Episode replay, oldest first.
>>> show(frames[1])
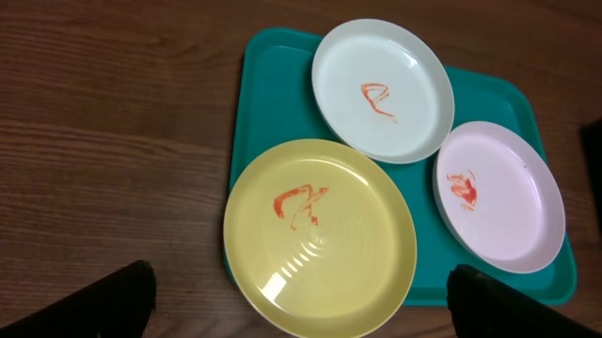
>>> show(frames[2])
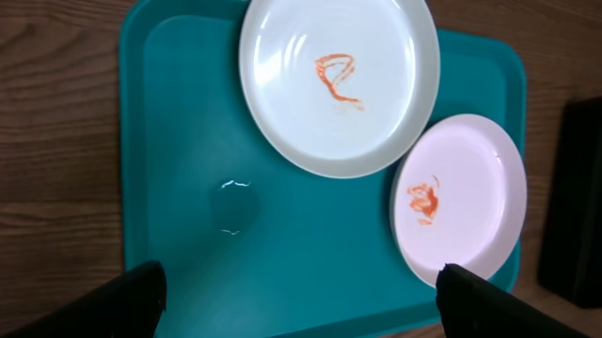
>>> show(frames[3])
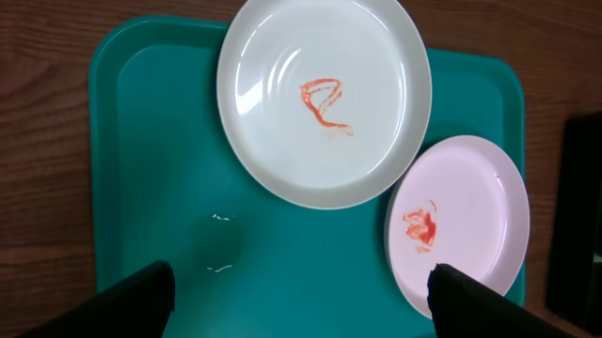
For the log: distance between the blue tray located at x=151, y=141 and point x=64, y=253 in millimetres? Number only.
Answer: 96
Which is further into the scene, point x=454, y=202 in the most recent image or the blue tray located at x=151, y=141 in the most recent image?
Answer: point x=454, y=202 in the most recent image
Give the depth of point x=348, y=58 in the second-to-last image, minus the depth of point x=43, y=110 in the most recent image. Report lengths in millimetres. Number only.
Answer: 66
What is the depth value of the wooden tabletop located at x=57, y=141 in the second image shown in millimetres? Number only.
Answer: 212
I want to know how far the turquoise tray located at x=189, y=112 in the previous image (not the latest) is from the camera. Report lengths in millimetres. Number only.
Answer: 239
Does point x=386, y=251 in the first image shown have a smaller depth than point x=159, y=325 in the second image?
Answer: no
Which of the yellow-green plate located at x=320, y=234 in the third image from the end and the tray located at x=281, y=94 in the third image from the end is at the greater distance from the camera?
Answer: tray
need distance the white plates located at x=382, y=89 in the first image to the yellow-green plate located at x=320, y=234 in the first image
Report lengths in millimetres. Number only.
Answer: 197
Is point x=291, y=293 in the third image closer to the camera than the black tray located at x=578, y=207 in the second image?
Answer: yes
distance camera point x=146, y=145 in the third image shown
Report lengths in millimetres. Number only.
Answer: 222
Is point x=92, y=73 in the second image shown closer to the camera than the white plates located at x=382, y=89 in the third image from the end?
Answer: yes
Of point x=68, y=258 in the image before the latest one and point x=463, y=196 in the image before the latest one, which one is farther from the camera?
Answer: point x=463, y=196 in the image before the latest one
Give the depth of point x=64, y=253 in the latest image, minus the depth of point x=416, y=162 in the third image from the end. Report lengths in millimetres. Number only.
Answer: -158
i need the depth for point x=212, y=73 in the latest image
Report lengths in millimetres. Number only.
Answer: 237
